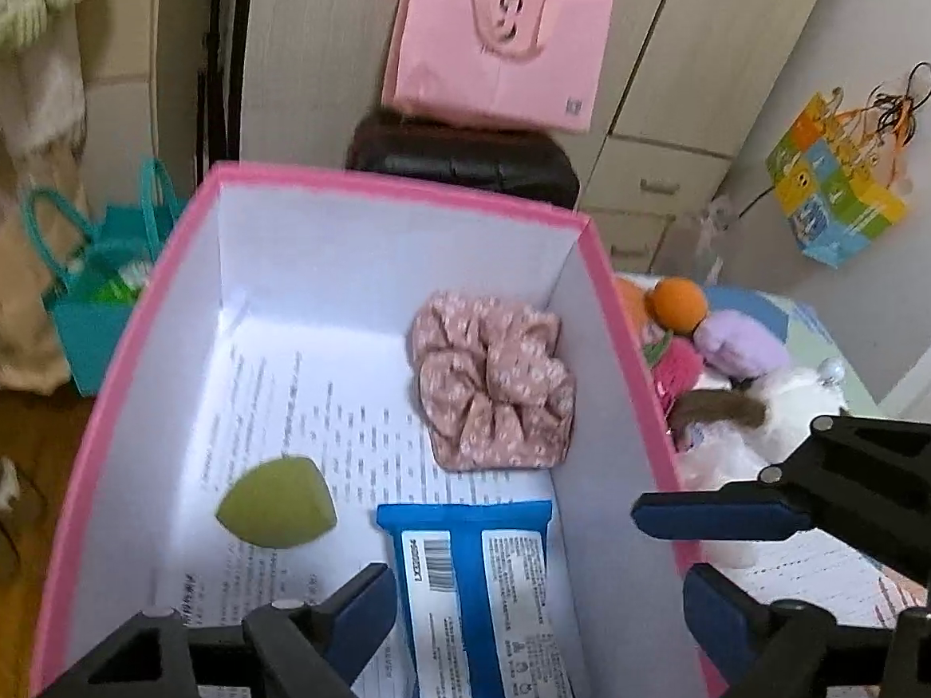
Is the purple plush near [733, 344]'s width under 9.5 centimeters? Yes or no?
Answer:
yes
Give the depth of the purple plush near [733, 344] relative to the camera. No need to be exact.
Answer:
37 centimeters
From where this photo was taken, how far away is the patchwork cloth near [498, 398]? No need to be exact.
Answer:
31 centimeters
